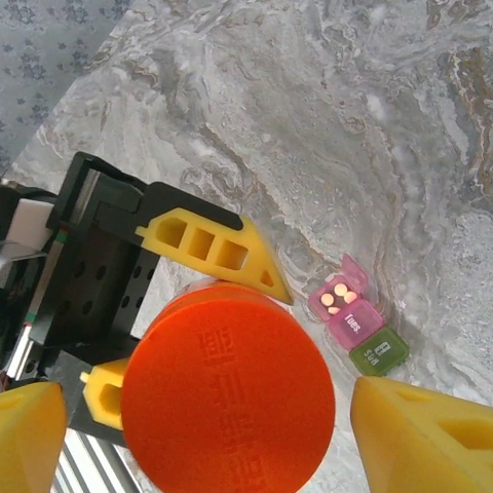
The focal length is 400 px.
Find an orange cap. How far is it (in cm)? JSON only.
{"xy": [228, 395], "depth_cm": 8.8}
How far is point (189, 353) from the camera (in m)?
0.09
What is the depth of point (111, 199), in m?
0.15
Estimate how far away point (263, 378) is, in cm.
8.9
